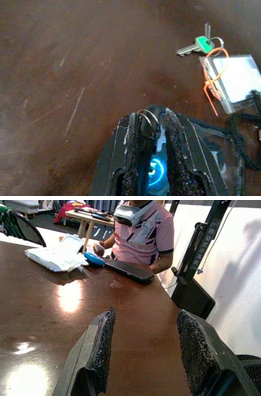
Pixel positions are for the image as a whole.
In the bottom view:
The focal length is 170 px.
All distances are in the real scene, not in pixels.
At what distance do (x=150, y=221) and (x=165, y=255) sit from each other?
0.200 metres

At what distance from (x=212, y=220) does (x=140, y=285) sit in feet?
1.932

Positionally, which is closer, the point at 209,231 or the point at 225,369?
the point at 225,369

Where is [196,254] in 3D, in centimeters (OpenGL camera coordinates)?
(34.8, 21.4, -86.9)

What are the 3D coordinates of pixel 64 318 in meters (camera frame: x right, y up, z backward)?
(-0.119, -0.042, -0.298)

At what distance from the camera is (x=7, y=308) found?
0.287 m

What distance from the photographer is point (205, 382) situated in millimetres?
71

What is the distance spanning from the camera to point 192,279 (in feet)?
3.009

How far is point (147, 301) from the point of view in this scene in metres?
0.431

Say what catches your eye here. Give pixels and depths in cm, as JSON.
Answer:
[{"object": "person", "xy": [142, 228], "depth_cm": 89.3}]

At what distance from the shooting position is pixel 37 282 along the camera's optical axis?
38.1cm

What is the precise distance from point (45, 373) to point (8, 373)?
3.9 centimetres

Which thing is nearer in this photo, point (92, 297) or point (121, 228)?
point (92, 297)

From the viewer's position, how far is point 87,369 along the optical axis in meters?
0.066

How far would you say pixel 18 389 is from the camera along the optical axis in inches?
7.11

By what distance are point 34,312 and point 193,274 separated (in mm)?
813

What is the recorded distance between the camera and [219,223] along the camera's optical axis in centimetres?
82.3

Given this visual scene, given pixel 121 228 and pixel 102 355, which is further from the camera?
pixel 121 228
